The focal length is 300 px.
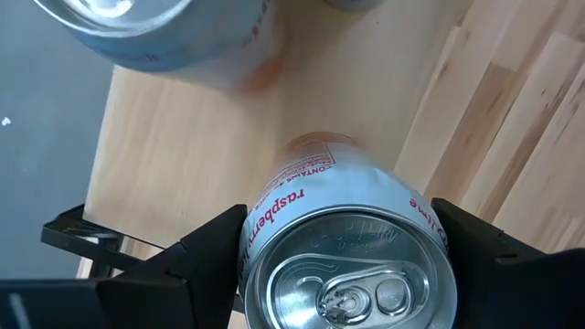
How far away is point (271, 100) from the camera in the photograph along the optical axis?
19.1 centimetres

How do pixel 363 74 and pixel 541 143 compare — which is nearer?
pixel 363 74

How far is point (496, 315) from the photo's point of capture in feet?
0.201

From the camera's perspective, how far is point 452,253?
0.074m

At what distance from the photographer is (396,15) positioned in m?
0.177

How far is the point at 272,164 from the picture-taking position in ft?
0.651

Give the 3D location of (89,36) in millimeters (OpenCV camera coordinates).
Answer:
(-54, -35, 77)

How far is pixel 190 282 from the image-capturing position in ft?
0.198

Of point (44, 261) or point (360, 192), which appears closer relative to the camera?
point (360, 192)

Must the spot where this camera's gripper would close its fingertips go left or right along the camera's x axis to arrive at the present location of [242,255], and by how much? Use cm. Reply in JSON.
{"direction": "left", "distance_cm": 2.4}

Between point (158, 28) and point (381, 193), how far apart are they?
0.234ft

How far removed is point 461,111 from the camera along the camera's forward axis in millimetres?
326

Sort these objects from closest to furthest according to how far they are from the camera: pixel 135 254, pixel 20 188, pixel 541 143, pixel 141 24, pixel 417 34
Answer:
pixel 141 24
pixel 417 34
pixel 135 254
pixel 541 143
pixel 20 188

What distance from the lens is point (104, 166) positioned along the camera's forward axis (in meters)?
0.205

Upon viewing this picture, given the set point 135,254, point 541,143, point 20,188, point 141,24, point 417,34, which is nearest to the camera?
point 141,24

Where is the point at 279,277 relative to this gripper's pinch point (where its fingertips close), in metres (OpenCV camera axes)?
(-0.014, 0.010, -0.032)

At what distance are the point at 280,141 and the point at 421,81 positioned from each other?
0.096m

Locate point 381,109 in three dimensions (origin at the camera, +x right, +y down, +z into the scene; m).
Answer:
(0.055, -0.037, 0.188)

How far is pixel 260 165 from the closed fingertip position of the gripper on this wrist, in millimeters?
98

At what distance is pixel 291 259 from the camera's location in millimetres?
77

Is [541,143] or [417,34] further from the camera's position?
[541,143]

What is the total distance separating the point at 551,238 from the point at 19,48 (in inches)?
68.24

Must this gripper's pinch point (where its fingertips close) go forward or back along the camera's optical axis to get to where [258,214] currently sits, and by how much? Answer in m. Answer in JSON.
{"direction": "back", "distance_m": 0.023}

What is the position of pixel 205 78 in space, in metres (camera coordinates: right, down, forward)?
(-0.036, -0.036, 0.119)

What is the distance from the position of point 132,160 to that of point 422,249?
0.639 ft

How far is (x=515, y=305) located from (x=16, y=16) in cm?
170.2

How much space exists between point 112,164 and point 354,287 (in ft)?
0.635
